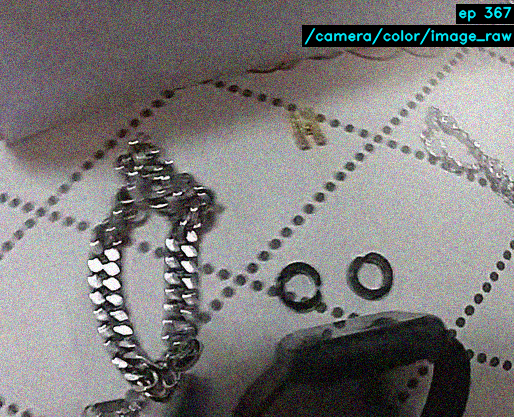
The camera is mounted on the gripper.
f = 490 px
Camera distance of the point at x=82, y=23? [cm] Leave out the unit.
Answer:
10.8
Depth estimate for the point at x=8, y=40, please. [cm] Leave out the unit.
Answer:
10.2
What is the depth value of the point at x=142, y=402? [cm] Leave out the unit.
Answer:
12.2
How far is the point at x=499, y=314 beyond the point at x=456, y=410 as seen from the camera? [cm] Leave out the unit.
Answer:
2.3
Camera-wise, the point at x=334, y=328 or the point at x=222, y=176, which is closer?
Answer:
point at x=334, y=328
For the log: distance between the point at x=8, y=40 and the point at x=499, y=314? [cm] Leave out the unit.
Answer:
15.8
